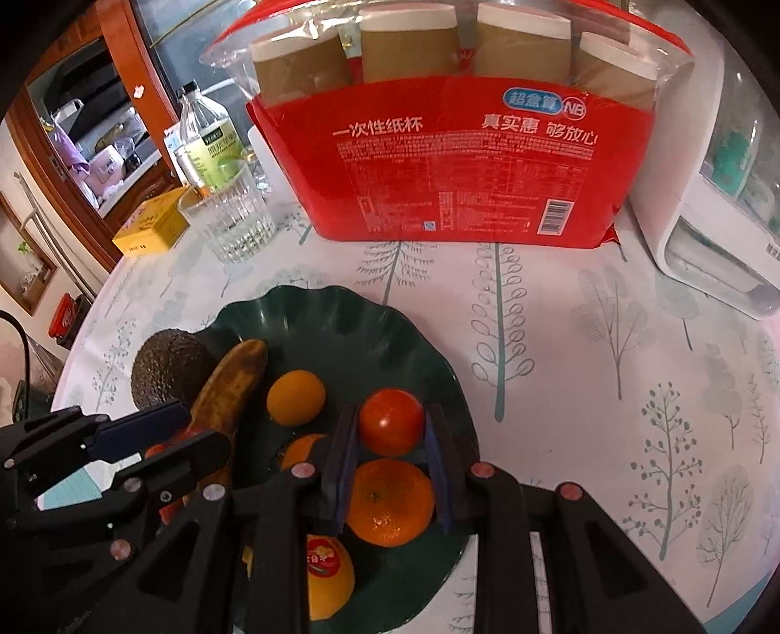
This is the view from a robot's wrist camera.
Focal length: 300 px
Which way should the dark rough-skinned avocado slide to get farther from the centre of the photo, left or right?
Left
Scanning the image from right to left, is the dark rough-skinned avocado passed before the stray tomato at (391,419)?
No
